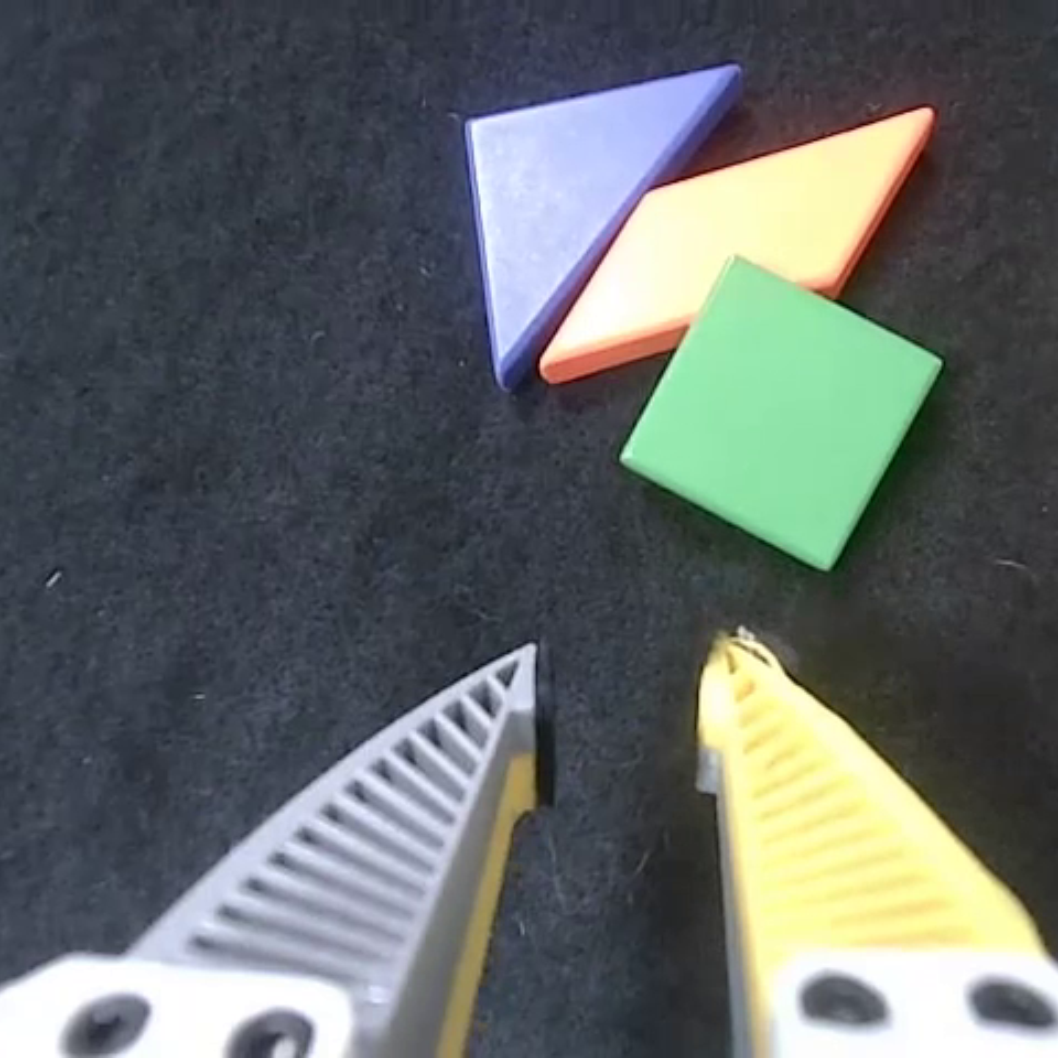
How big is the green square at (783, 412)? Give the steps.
True size ≈ 3.5 cm
Edge pixels: (674, 354), (886, 468)
Apparent size = √((886 - 674)² + (468 - 354)²) = 241 px
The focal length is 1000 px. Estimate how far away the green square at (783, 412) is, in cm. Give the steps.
Distance = focal length · true size / apparent size = 1000 · 3.5 / 241 = 14.5 cm
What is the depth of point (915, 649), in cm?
14.8
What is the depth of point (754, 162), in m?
0.159
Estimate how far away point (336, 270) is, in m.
0.173
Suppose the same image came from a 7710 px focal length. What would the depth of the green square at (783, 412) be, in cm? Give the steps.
Distance = focal length · true size / apparent size = 7710 · 3.5 / 241 = 112.0 cm
